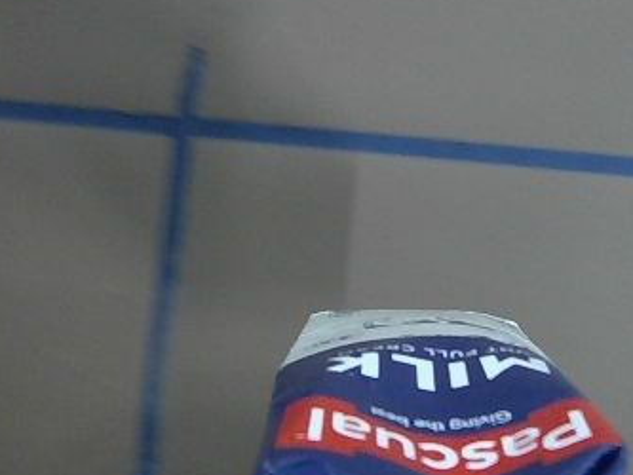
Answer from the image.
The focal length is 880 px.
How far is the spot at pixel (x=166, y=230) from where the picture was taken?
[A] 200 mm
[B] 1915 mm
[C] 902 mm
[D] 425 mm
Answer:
D
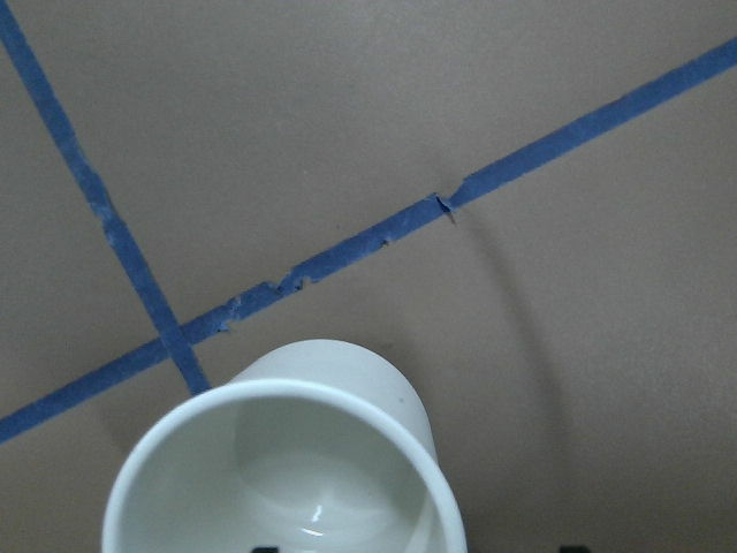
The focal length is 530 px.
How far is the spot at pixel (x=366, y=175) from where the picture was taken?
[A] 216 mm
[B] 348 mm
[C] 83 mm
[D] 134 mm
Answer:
A
